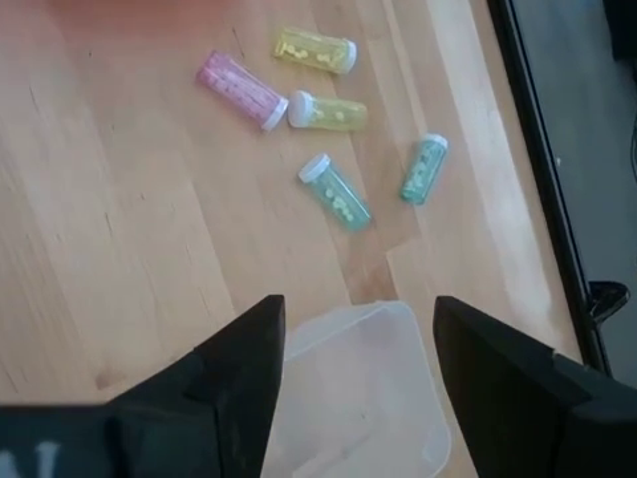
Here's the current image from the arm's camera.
If a robot used the bottle @ (x=328, y=113)'s position as its estimate of where the pink vial is, which way would that estimate be off in the image, left or right?
Answer:
right
When pixel columns are numbered from the left, which object has the smaller column index, the bottle @ (x=328, y=113) or the pink vial?
Answer:
the pink vial
